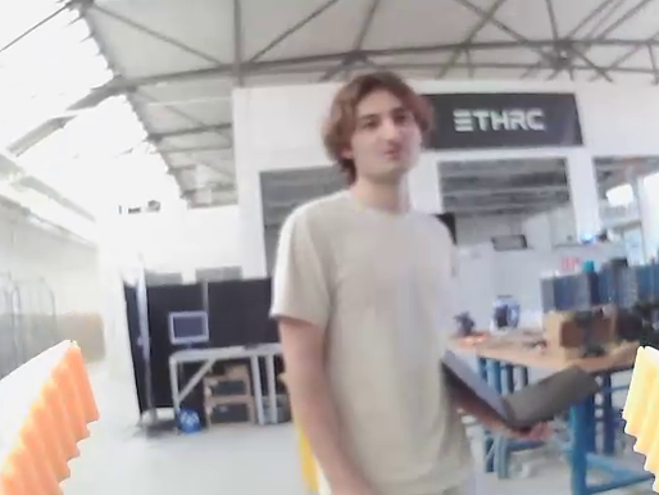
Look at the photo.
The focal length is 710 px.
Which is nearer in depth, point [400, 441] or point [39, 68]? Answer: point [400, 441]
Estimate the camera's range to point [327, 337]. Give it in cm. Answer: 142
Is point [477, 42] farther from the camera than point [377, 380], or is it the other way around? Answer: point [477, 42]
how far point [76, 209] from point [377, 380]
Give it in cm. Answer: 720
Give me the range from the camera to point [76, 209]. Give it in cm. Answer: 786
